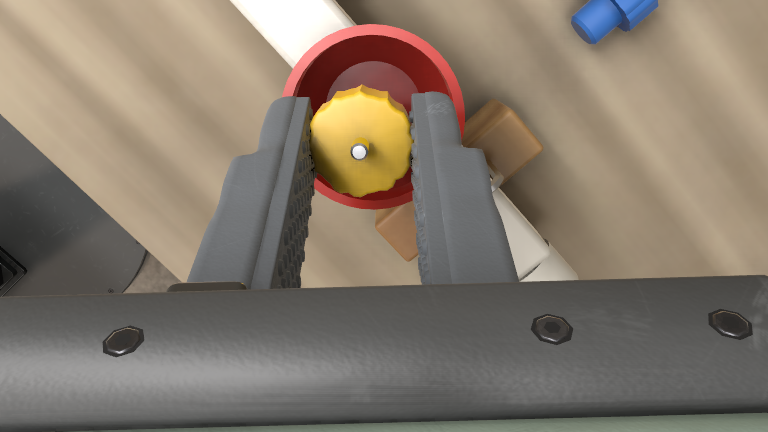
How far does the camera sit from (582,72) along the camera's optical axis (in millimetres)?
302

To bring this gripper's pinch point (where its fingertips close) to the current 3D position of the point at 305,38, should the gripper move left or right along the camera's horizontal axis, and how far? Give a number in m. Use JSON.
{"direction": "left", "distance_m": 0.023}

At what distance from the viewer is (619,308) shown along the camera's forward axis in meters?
0.074

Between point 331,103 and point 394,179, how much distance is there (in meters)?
0.024

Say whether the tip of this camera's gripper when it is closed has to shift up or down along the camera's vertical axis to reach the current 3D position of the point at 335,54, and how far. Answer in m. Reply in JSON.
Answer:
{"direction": "up", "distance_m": 0.030}

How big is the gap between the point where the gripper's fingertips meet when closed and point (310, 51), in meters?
0.040

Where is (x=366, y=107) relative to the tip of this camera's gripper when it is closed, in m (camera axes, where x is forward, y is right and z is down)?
(-0.018, 0.001, -0.002)

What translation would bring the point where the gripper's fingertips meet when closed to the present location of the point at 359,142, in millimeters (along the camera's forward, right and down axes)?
(-22, 0, 6)

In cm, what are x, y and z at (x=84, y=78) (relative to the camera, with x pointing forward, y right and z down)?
(30.2, -14.7, -6.8)

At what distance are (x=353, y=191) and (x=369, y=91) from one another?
2.5 cm

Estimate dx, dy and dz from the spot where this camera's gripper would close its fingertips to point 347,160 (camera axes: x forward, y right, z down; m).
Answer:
(-0.014, -0.003, 0.010)

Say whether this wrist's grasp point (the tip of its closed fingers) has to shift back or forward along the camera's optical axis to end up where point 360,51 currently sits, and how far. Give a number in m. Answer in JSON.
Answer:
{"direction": "forward", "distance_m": 0.043}

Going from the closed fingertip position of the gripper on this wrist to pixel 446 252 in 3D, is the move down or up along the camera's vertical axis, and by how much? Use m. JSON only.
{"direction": "down", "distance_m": 0.029}

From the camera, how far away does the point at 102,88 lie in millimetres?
304

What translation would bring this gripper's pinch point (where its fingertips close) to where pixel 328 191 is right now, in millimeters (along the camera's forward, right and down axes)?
(37, -12, 15)

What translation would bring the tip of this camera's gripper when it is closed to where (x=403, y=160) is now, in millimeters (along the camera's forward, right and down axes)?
(-14, 10, 10)

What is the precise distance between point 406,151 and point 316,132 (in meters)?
0.022

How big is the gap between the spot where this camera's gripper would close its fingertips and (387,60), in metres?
0.057

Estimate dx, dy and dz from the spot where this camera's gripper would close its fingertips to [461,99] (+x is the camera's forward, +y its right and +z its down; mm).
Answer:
(29, 30, -13)

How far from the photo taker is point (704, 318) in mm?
73
